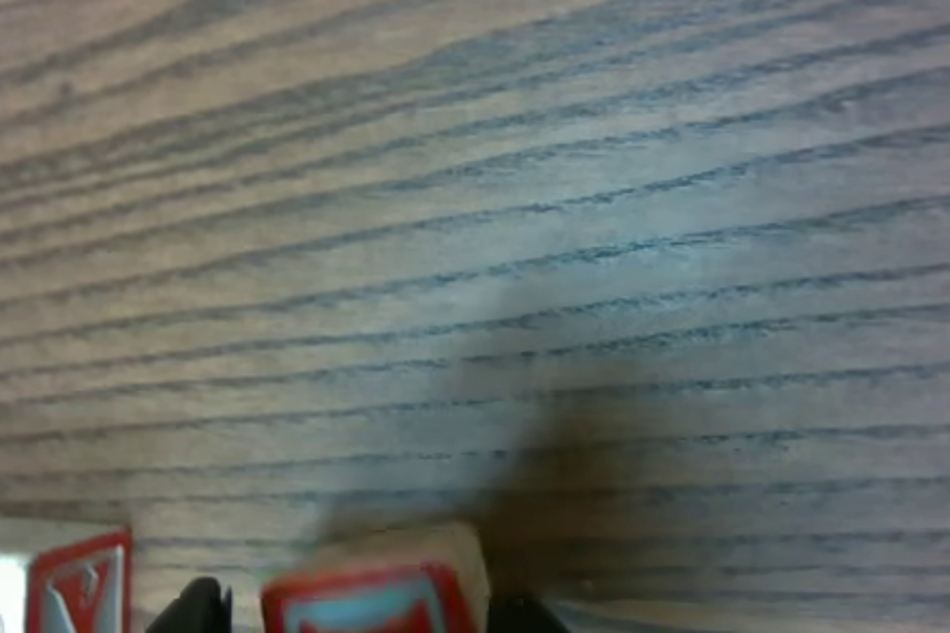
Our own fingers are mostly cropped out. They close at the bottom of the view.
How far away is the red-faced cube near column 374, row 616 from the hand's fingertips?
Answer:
1.2cm.
